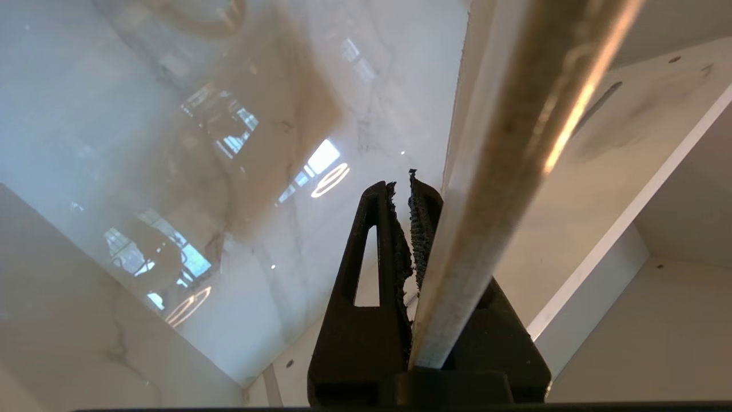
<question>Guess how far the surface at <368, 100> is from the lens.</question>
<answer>0.371 m</answer>
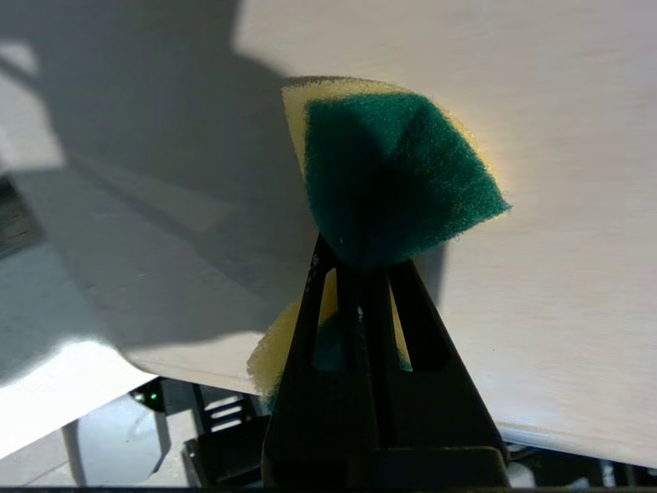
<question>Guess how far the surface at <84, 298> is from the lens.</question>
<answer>0.240 m</answer>
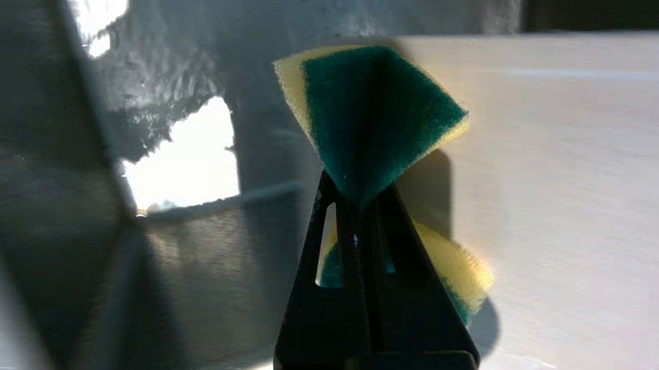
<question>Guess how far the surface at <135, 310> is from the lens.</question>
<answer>0.254 m</answer>
